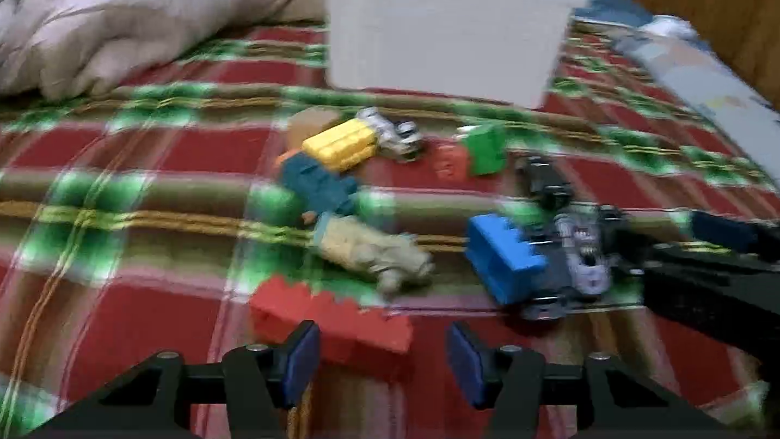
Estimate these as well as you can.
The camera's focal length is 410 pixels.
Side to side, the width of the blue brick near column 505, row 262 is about 1.2 inches.
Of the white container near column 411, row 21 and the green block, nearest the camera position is the green block.
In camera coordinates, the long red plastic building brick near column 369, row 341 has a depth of 6.6 inches.
